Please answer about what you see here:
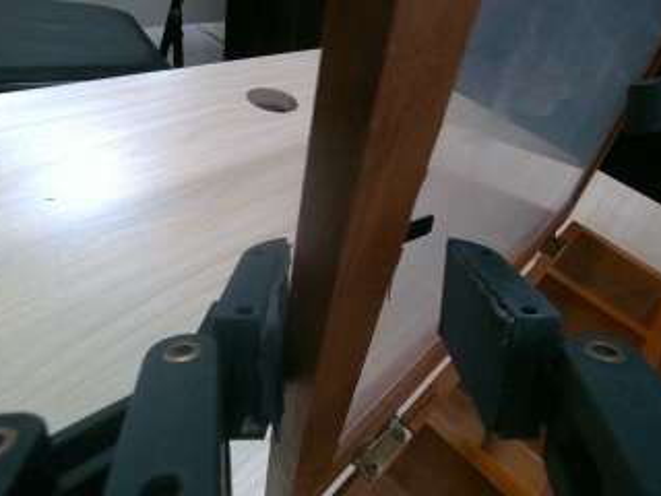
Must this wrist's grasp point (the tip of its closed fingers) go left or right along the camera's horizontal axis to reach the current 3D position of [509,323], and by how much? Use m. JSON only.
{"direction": "right", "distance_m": 0.020}

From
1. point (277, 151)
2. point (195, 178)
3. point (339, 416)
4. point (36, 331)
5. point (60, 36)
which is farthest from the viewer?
point (60, 36)

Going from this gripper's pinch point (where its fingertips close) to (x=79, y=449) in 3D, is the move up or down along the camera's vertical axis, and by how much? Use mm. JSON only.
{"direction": "down", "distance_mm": 20}

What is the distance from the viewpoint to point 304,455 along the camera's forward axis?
0.092m

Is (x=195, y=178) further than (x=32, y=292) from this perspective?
Yes

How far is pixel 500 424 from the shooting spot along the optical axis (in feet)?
0.246

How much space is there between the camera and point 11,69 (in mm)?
790

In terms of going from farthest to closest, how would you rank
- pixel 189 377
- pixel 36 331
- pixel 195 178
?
1. pixel 195 178
2. pixel 36 331
3. pixel 189 377

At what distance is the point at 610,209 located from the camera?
43.1cm

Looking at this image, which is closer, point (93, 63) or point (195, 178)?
point (195, 178)

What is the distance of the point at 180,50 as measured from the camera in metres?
0.991

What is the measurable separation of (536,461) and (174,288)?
0.204 meters

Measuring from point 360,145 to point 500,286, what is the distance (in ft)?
0.136

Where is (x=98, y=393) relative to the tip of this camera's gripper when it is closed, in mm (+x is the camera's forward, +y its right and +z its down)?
(78, -109, 56)

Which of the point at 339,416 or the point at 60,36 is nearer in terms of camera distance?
the point at 339,416

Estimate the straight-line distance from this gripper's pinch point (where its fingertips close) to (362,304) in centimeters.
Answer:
4.1

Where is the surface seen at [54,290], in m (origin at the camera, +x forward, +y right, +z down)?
(0.223, -0.139, 0.021)

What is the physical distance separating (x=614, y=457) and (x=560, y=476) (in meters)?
0.018

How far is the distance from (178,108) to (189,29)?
1.707 metres

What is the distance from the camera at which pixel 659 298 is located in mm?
254

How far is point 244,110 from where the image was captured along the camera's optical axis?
0.402m

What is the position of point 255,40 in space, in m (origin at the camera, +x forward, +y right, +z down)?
(1.391, -0.235, -0.648)

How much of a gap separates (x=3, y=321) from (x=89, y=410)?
0.210ft

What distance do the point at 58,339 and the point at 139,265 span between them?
5.7 centimetres

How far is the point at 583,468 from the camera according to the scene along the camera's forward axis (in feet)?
0.204

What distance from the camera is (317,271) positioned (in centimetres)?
6.6

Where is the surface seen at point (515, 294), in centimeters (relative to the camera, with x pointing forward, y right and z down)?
(7.6, 3.1, 0.8)
